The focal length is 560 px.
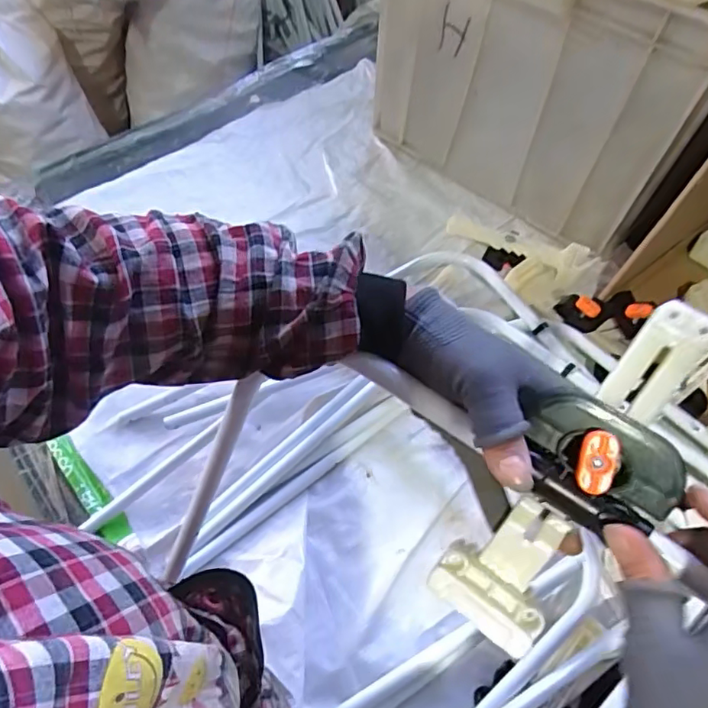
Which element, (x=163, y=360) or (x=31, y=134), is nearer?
(x=163, y=360)

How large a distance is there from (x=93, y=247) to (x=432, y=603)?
507 millimetres

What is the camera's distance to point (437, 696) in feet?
1.79

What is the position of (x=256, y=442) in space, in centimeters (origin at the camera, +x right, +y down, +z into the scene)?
(-12.7, 11.5, 69.9)

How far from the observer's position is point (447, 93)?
941 mm

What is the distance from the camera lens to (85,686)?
0.494 feet

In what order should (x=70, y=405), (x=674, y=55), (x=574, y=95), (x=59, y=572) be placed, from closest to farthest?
(x=59, y=572) → (x=70, y=405) → (x=674, y=55) → (x=574, y=95)

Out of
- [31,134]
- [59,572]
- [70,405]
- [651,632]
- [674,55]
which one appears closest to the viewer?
[59,572]

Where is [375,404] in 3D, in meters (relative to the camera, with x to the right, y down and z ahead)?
(0.025, 0.066, 0.706)

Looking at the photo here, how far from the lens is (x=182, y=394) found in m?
0.70

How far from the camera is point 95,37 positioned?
58.20 inches

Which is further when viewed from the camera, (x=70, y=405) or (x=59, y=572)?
(x=70, y=405)

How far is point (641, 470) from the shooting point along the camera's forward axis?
28.9 cm

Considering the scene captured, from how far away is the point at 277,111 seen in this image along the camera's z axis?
1.09 meters

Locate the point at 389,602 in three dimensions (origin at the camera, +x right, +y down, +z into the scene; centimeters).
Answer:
(3.7, 27.3, 59.8)

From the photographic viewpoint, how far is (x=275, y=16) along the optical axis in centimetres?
160.7

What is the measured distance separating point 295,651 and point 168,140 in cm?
92.0

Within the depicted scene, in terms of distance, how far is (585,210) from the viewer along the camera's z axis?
88.0 centimetres

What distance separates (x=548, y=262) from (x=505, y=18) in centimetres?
33.4

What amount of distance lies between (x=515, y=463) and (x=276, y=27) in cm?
169.1

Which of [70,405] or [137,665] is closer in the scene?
[137,665]

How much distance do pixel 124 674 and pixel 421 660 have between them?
0.44 m

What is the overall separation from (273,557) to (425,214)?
0.60 m
